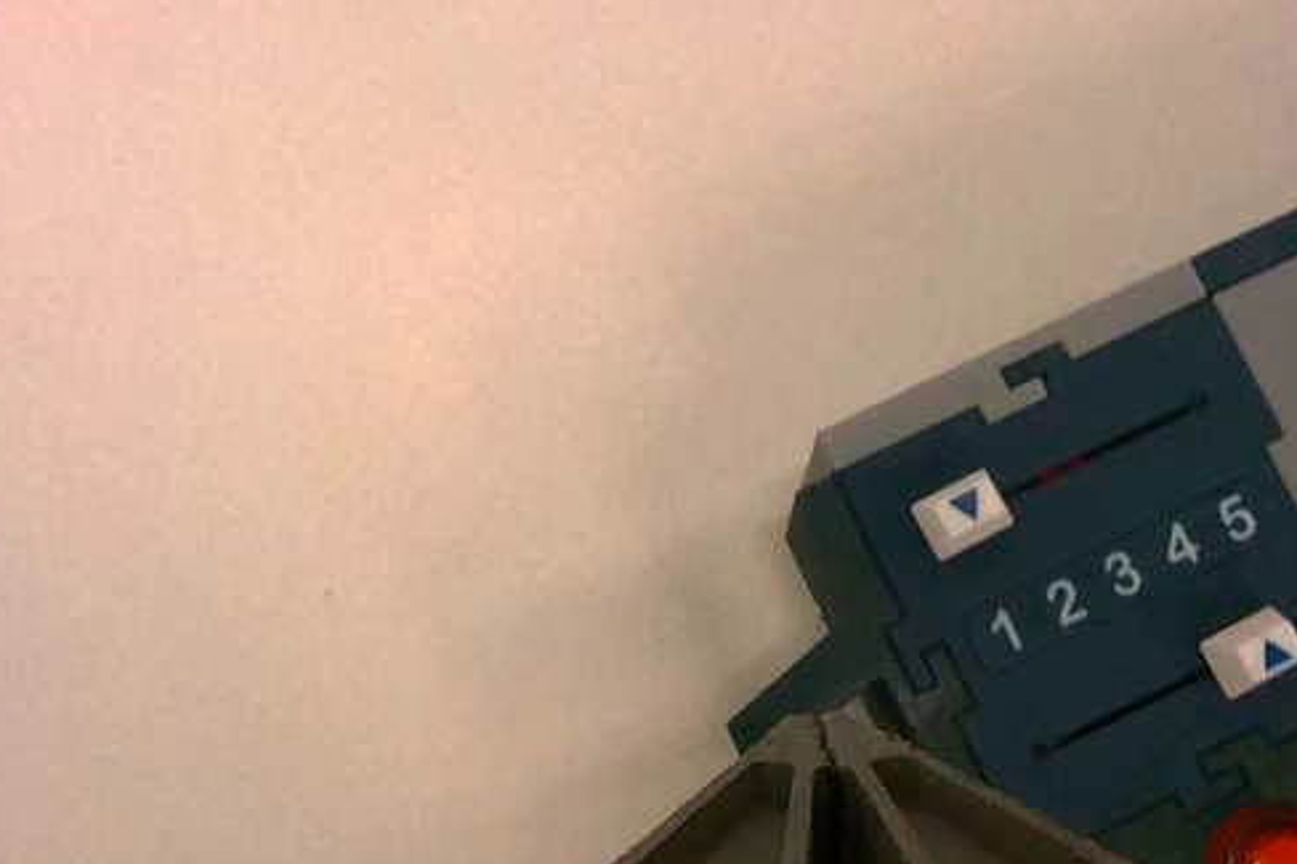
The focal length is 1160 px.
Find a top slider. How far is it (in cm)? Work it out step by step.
Position in the image: (960, 514)
Edges: (922, 535), (1003, 495)
Apparent span = √((1003 - 922)² + (535 - 495)²) = 90 px
Actual span ≈ 1.9 cm
Distance = focal length × actual span / apparent span = 1160 × 1.9 / 90 = 24.5 cm
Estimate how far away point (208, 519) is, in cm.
35.2
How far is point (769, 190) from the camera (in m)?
0.364
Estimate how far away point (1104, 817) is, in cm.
25.7
